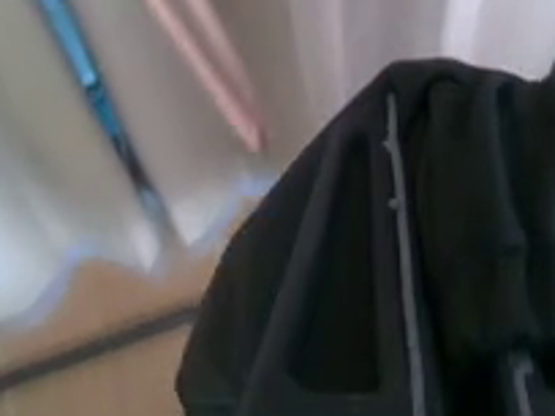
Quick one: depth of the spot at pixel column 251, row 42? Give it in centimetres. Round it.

96 cm

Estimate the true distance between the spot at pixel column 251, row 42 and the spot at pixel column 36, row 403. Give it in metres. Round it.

0.63 m

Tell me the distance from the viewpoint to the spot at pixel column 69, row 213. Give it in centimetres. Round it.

119 cm

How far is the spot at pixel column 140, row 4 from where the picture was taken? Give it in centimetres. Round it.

83 cm

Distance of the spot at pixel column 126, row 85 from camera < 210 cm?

Yes

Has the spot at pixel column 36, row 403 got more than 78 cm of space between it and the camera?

Yes

